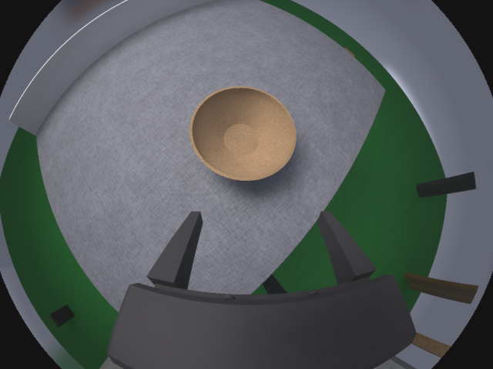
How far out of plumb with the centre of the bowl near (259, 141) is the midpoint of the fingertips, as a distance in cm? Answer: 13
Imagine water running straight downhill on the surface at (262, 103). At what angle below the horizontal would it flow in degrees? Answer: 49
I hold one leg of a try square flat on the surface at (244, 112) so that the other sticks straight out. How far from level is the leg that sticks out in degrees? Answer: 53
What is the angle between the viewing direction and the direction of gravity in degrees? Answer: 12
